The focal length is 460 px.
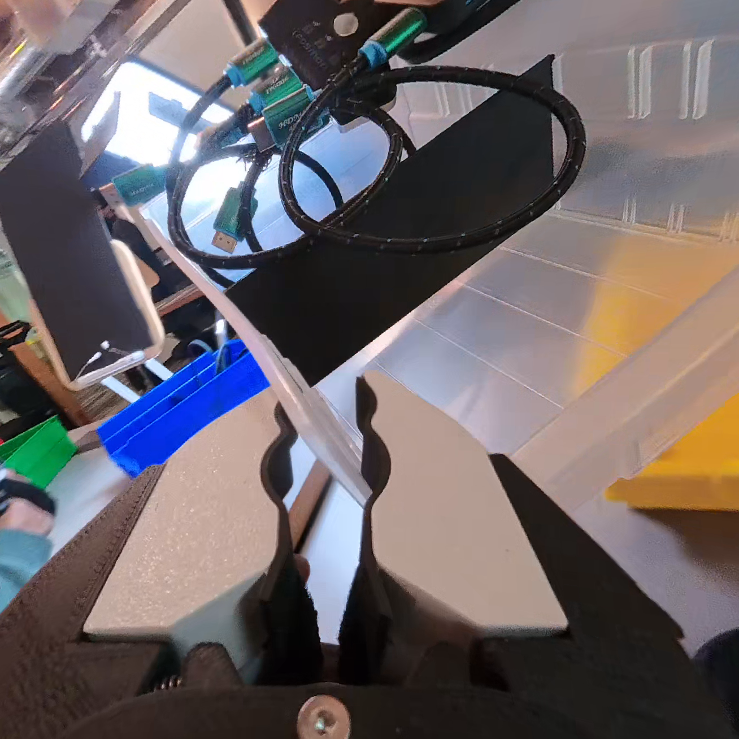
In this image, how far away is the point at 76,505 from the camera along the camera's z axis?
0.76 metres

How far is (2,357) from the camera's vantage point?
11.778 ft

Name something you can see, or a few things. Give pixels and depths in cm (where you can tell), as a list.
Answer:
- clear plastic bin [666,292]
- blue bin [174,416]: 61.9 cm
- black HDMI switch [309,29]: 28.4 cm
- black divider [403,281]: 22.8 cm

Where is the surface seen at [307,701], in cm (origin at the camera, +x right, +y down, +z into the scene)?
(-0.7, 3.8, 4.7)

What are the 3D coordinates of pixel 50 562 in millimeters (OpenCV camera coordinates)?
(-50, 30, 64)

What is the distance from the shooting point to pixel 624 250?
26.1cm

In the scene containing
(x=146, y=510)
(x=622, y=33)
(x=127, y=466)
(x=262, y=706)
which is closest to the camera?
(x=262, y=706)

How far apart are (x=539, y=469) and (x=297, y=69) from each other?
0.863 feet

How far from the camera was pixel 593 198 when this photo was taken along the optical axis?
27.4 centimetres

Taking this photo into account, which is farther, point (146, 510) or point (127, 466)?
point (127, 466)

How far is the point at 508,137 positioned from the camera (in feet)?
0.75

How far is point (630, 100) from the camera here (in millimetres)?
231

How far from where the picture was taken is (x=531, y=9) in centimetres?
24.4

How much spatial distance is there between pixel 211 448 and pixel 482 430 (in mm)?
154

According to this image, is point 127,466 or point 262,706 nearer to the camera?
point 262,706

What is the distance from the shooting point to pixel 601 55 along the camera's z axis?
0.23 meters

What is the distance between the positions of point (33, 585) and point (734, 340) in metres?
0.17

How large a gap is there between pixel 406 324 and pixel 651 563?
227 millimetres
